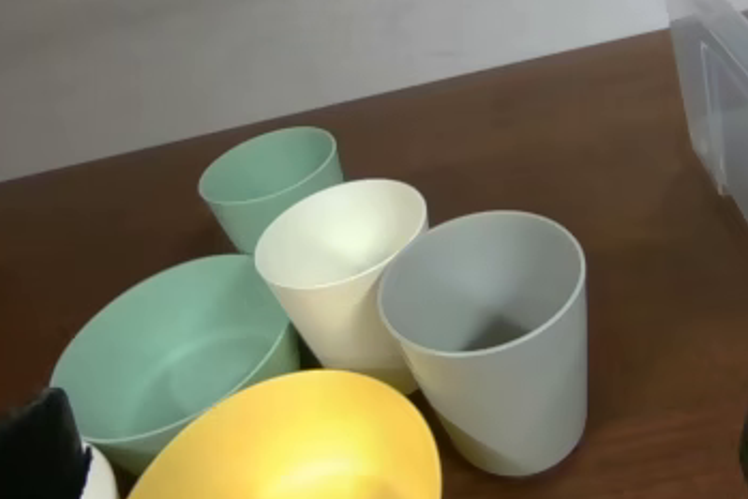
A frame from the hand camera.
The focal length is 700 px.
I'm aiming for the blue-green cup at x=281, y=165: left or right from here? Left, I think.
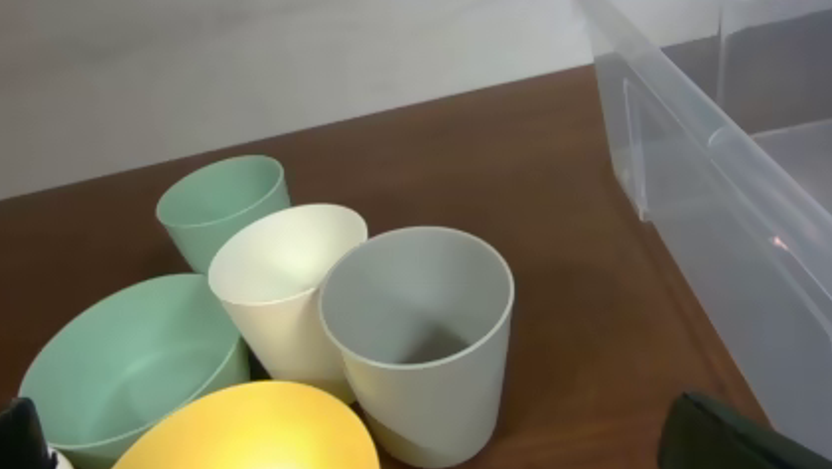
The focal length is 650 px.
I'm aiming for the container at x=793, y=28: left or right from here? Right, I think.
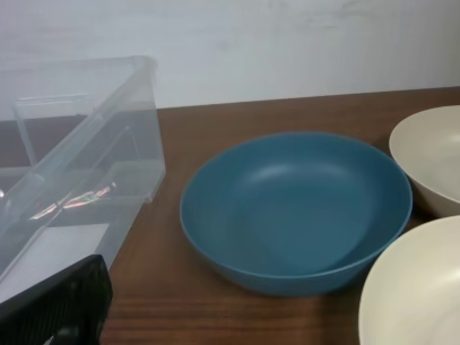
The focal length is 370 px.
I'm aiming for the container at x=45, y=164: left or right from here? Left, I think.
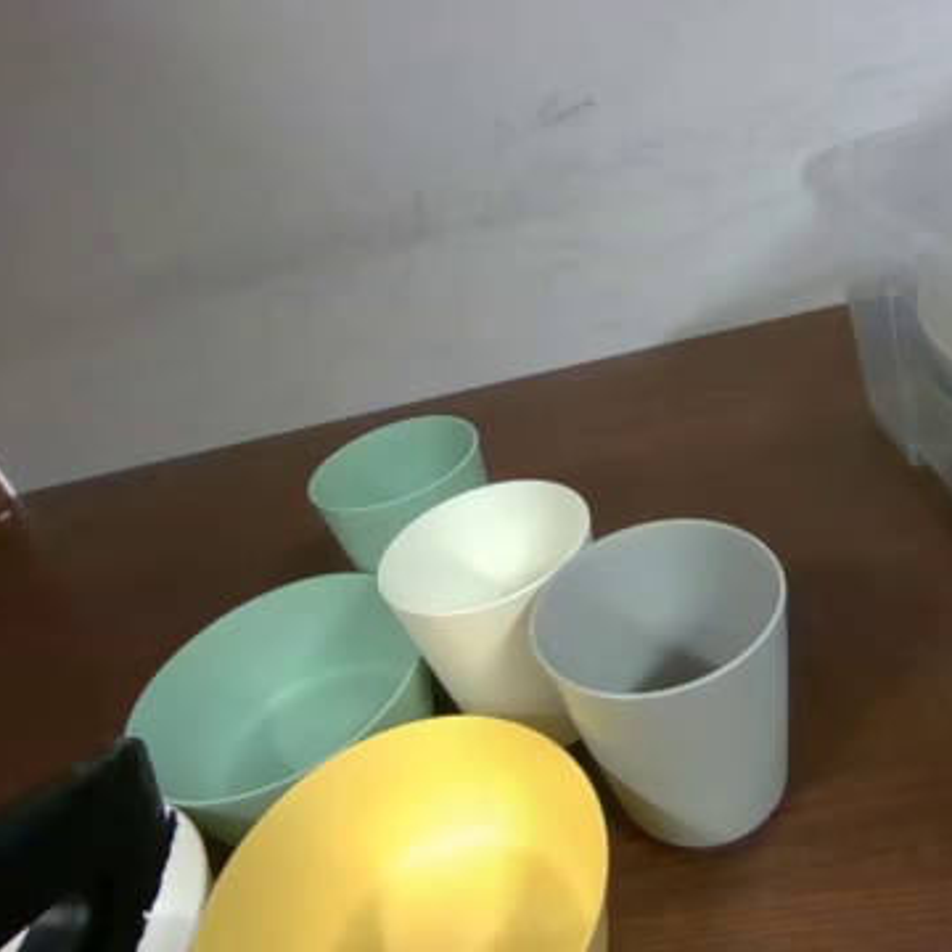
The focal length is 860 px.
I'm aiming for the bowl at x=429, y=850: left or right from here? Left, I think.
